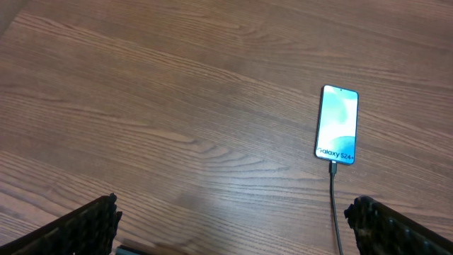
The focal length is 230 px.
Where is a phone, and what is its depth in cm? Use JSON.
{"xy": [337, 124], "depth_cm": 45.6}
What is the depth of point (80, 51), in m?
0.483
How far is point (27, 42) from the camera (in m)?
0.482
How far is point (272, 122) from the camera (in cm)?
45.7
